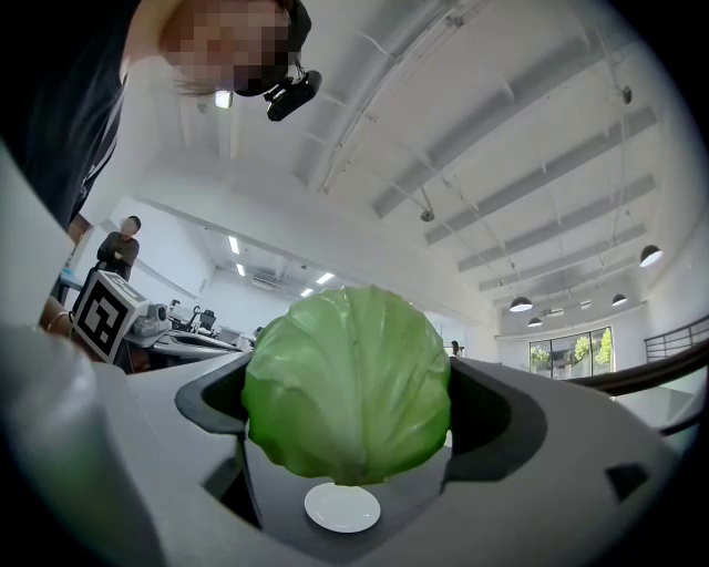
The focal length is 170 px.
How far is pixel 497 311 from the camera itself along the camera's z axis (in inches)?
218.30

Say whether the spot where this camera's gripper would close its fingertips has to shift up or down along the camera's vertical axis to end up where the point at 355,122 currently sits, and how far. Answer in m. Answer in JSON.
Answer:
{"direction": "up", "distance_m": 1.816}

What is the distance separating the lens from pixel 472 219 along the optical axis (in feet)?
9.04

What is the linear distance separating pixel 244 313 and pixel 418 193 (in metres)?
7.16

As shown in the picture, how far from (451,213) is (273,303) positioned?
6990 millimetres

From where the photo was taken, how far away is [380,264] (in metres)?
2.92

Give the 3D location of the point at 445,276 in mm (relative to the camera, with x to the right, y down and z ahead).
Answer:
(2462, -23, 3970)

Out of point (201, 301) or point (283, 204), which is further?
point (201, 301)

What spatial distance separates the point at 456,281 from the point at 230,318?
8.08 meters

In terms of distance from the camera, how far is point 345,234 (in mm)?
2693

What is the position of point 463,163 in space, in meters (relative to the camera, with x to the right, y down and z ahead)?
(1.548, -1.560, 1.764)

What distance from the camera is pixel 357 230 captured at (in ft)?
9.29

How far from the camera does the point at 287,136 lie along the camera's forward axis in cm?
181.4

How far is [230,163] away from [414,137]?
8.917 ft

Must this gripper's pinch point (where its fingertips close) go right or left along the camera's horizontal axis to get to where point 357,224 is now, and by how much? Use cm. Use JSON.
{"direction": "right", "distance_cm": 12.7}

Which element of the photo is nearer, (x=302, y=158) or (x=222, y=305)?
(x=302, y=158)

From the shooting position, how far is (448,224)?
3172 mm

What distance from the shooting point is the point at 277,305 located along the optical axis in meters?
6.81

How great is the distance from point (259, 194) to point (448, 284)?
4.47m

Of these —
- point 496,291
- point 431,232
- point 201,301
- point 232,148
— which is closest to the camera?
point 232,148

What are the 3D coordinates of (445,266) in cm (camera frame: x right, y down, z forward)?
(252.0, -28.7, 406.0)

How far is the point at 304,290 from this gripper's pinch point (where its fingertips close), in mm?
7238

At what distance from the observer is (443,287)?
12.451 feet

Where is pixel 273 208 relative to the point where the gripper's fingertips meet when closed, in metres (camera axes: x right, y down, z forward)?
(-1.109, -1.042, 2.085)

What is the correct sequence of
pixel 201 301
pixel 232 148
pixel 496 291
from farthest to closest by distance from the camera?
pixel 201 301
pixel 496 291
pixel 232 148

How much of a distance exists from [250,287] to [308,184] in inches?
225.66

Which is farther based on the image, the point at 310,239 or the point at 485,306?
the point at 485,306
